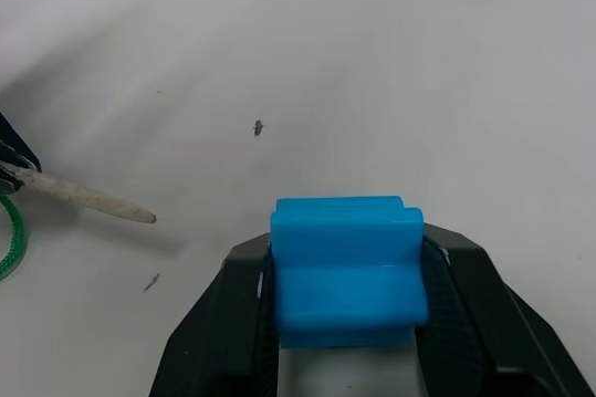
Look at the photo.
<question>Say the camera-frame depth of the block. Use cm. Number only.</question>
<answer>8.4</answer>
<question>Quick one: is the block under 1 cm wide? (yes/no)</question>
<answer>no</answer>
